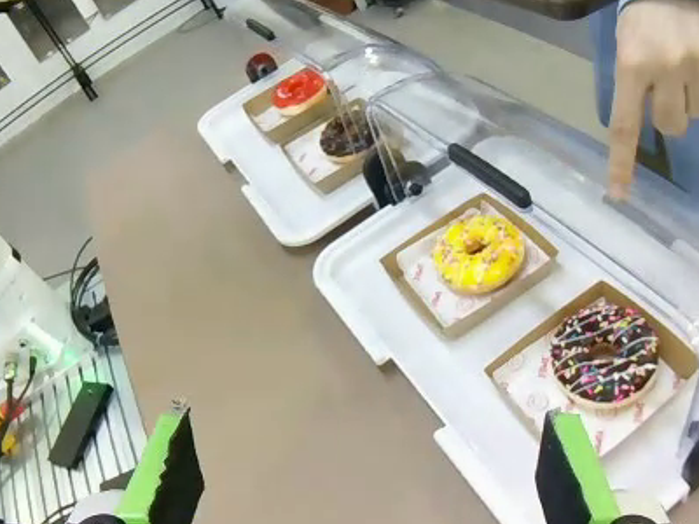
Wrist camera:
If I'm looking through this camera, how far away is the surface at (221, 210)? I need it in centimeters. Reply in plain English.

About 91.4 cm from the camera.

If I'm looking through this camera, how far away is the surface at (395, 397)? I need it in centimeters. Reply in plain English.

About 61.0 cm from the camera.

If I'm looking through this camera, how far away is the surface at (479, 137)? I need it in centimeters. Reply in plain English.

About 52.6 cm from the camera.

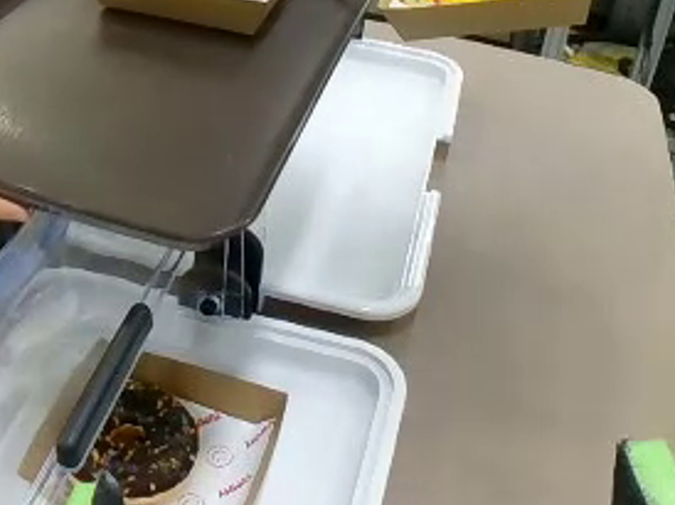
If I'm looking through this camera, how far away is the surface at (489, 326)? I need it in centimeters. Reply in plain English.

About 72.6 cm from the camera.

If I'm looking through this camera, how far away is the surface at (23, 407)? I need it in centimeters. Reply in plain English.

About 56.8 cm from the camera.

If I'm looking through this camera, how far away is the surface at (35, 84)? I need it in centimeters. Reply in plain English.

About 52.7 cm from the camera.

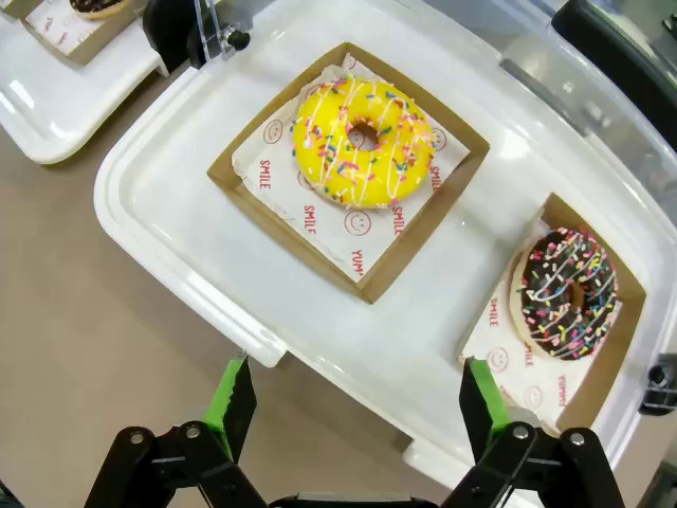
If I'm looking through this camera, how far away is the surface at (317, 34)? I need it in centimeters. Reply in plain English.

About 28.0 cm from the camera.

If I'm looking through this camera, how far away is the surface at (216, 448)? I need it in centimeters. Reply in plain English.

About 8.6 cm from the camera.

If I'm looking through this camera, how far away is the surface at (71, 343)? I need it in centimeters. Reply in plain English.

About 23.2 cm from the camera.

